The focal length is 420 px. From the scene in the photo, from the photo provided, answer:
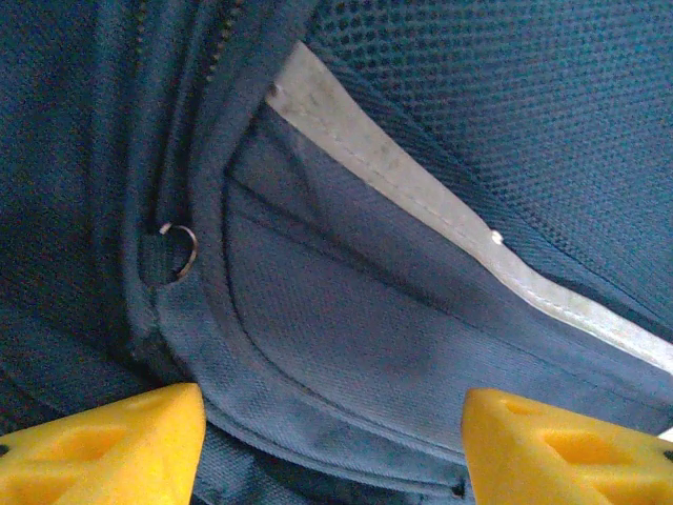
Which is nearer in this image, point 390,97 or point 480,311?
point 390,97

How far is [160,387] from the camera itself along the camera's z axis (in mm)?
91

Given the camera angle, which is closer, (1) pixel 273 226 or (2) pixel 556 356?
(1) pixel 273 226

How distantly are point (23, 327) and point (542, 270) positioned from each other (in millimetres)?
116

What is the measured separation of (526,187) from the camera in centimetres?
8.9

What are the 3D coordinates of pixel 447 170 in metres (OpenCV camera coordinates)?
(0.023, -0.017, 0.082)

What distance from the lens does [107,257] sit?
0.08m

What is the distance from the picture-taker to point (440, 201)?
0.08 metres

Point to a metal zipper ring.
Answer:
(177,250)

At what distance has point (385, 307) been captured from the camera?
9.5 cm

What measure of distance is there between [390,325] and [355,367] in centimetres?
1.3

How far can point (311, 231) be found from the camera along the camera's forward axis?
8.2 cm

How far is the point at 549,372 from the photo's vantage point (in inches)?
4.89

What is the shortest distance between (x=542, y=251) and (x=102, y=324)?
0.10 metres

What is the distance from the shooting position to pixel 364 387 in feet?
0.33

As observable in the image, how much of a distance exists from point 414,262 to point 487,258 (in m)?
0.02

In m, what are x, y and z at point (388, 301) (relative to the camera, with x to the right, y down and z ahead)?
(0.013, 0.010, 0.095)
